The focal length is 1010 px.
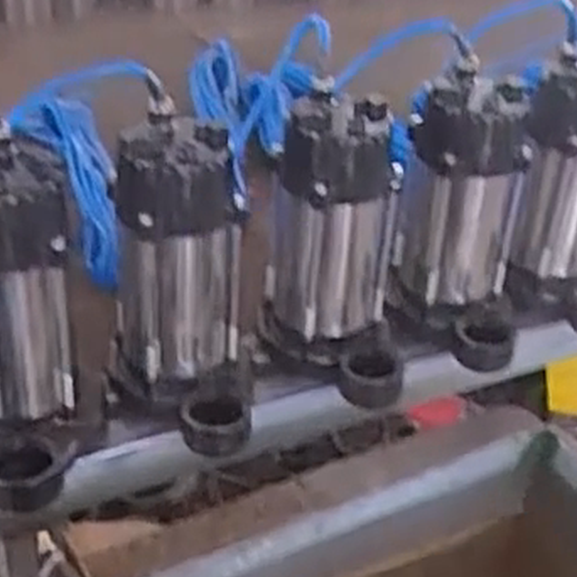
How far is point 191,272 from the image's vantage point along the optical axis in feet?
2.952

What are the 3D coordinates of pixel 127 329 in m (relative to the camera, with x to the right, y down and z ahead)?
(-0.144, 0.037, 0.899)

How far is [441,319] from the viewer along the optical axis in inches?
36.79

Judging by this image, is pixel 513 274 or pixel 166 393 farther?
pixel 513 274

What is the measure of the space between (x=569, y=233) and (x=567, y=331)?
0.320ft

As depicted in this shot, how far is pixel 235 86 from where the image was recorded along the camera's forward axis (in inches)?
52.92

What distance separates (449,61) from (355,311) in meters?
0.241

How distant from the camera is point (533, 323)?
979mm

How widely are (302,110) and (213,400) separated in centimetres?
24.2

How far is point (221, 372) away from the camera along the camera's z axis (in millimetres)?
839

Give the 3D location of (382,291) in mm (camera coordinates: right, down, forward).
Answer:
(83, 2, 894)

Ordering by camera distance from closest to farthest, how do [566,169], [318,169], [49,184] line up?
[49,184] < [318,169] < [566,169]

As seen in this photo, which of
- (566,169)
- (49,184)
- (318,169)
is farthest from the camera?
(566,169)

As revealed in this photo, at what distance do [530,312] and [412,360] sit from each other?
0.442ft

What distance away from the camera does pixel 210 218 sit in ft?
2.501

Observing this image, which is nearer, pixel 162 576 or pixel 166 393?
pixel 162 576

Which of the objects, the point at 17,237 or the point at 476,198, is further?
the point at 476,198

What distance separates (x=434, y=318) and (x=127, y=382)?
0.282m

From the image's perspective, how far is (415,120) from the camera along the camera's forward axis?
36.41 inches

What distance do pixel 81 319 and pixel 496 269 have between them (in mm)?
389

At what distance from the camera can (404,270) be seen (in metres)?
0.961

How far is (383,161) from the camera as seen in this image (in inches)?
31.33

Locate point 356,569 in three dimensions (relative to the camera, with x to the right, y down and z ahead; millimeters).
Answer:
(57, 236, 838)
